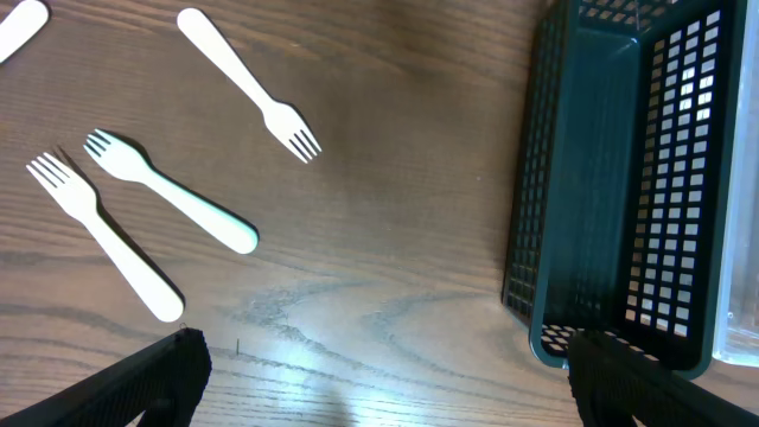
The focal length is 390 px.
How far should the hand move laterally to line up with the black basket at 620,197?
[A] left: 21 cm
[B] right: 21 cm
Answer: [B] right: 21 cm
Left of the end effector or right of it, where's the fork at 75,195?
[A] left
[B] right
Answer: [A] left
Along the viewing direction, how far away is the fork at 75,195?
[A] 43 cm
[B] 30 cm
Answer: [B] 30 cm
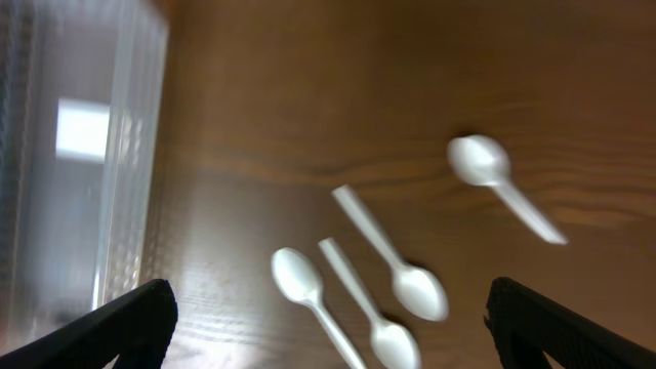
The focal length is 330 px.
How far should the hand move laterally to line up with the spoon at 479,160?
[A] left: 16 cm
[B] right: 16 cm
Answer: [B] right: 16 cm
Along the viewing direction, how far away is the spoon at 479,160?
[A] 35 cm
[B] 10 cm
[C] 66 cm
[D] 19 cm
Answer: [A] 35 cm
